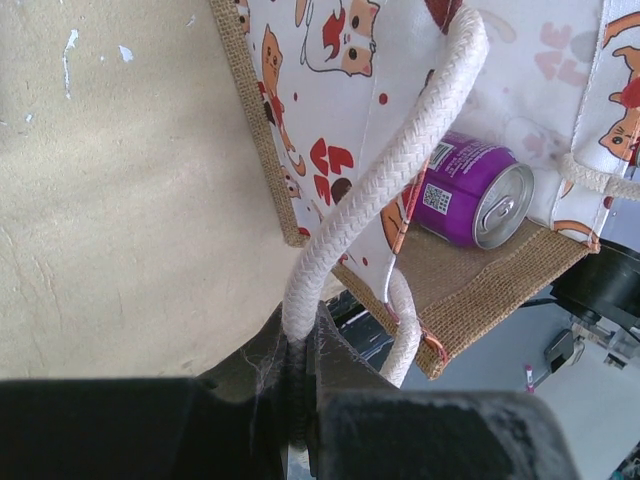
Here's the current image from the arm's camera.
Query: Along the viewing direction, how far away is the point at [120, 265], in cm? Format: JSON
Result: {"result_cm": 23.3}
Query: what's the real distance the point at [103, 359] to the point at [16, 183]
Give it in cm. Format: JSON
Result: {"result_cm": 12.7}
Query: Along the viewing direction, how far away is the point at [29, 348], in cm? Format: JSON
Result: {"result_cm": 22.5}
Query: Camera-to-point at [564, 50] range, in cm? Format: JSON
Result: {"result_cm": 19.4}
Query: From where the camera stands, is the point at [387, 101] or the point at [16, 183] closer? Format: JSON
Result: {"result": "point at [387, 101]"}
